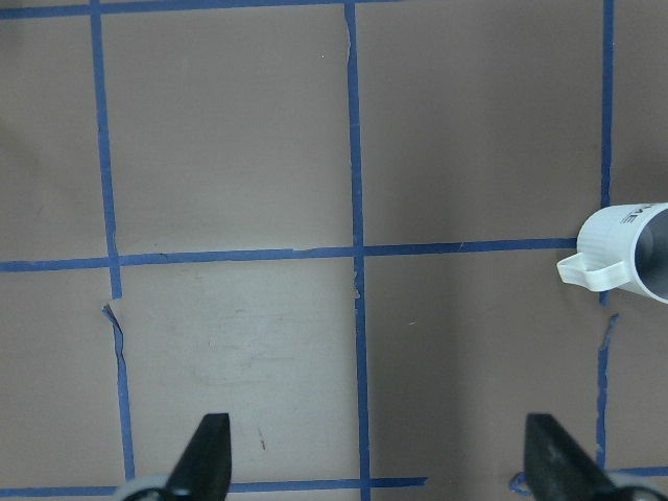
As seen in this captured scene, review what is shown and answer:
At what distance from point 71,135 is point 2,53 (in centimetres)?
9.9

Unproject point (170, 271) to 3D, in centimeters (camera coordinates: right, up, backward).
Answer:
(-16.3, -1.9, -47.6)

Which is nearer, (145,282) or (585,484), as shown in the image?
(585,484)

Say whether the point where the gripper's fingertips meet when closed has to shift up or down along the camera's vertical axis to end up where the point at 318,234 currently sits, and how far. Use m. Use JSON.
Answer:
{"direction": "up", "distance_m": 0.075}

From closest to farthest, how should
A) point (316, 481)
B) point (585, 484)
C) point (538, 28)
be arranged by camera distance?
point (585, 484) → point (538, 28) → point (316, 481)

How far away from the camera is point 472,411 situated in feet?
1.60

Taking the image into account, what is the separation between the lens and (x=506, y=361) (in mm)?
482

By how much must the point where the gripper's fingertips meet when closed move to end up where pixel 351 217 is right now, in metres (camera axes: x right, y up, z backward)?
(0.002, 0.091, -0.310)

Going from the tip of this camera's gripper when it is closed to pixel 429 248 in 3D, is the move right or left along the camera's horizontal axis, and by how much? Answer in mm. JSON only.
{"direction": "right", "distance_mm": 78}

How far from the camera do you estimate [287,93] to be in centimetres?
46.0

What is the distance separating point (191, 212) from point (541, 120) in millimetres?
347

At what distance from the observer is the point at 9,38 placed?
1.496ft

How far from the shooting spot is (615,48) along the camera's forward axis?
45.4 centimetres

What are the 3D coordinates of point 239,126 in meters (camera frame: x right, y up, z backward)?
(-0.093, 0.120, -0.463)

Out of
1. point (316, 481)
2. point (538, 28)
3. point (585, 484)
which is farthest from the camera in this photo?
point (316, 481)

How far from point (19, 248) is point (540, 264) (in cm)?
51.1

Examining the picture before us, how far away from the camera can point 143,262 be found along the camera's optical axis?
476mm

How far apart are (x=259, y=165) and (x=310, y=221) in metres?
0.07

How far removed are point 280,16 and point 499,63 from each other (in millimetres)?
211

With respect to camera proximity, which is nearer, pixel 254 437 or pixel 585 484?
pixel 585 484

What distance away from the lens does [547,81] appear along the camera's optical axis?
0.46 meters

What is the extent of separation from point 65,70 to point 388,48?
308mm

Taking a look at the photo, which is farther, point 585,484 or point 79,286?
point 79,286

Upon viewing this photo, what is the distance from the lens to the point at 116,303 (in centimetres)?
47.9

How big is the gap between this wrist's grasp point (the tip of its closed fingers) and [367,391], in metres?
0.34

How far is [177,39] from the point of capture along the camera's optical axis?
456 millimetres

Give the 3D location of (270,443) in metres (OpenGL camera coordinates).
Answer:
(-0.067, -0.194, -0.492)
